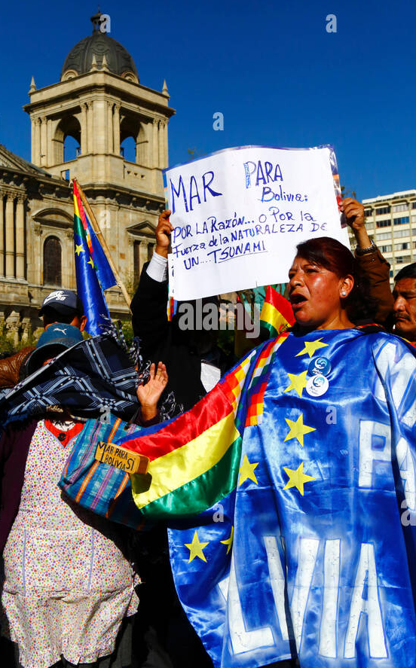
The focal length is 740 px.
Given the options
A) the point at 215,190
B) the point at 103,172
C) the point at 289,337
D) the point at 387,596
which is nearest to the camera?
the point at 387,596

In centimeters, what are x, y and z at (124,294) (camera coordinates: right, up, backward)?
(-49, 23, -438)

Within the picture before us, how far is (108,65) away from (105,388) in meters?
57.6

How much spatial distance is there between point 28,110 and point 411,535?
60.8 metres

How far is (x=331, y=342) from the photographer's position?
8.90 feet

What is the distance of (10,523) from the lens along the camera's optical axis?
3.14 metres

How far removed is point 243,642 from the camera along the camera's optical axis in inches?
102

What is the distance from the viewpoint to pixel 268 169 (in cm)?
357

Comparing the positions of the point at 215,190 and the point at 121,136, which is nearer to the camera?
the point at 215,190

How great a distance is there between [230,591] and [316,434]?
65cm

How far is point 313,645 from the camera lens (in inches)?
97.8

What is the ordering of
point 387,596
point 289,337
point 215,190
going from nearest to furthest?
1. point 387,596
2. point 289,337
3. point 215,190

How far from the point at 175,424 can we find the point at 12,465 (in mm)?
748

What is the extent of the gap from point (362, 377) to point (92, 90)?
55.5 meters

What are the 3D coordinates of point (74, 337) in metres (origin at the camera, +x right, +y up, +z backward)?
(-0.60, -0.01, -3.33)

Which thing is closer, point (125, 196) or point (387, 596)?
point (387, 596)

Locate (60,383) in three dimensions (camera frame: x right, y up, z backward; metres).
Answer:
(-0.62, -0.21, -3.15)

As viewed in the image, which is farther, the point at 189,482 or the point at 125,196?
the point at 125,196

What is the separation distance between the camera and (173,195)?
12.5ft

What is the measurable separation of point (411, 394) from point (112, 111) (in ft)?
183

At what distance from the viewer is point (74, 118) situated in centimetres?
5733

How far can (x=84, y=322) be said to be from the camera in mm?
4519

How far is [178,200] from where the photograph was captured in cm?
378
